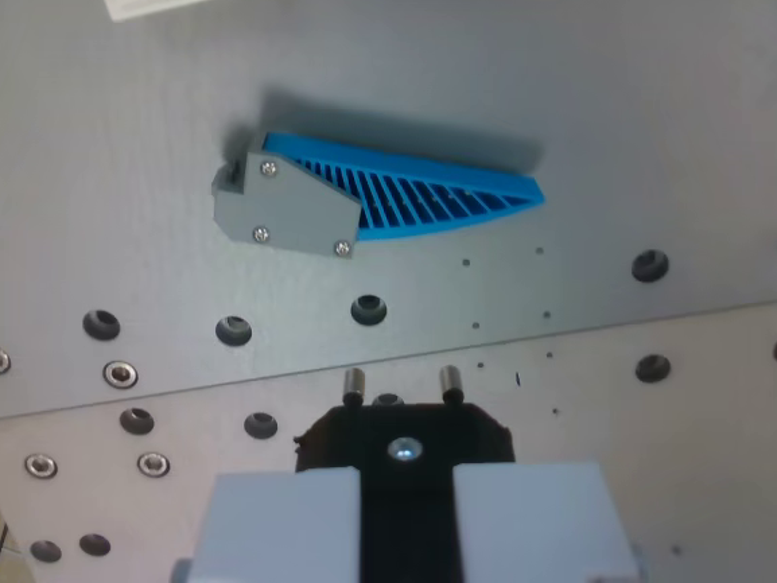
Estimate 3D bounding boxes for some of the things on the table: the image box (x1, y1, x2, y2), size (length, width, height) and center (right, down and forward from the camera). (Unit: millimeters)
- blue ribbed plastic finger: [263, 133, 544, 240], [120, 34, 34], [5, -46, 367] mm

